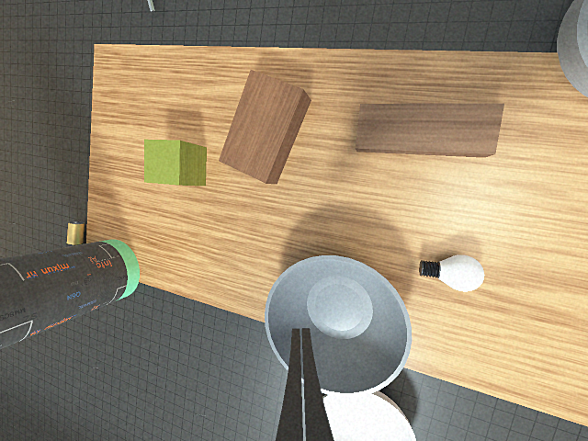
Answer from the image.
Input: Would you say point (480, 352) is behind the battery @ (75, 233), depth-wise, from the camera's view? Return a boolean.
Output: false
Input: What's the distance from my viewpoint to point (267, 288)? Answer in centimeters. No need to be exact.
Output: approximately 25 centimetres
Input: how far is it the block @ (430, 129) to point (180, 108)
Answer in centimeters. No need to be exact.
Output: approximately 22 centimetres
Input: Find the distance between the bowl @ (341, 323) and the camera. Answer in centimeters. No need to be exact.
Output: approximately 23 centimetres
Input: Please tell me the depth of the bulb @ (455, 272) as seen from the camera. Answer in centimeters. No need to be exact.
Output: approximately 18 centimetres
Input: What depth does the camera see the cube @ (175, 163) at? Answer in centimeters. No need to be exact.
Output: approximately 22 centimetres
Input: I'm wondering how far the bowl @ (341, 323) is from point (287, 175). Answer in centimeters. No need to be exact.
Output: approximately 13 centimetres
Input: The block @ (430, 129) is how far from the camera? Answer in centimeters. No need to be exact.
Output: approximately 18 centimetres
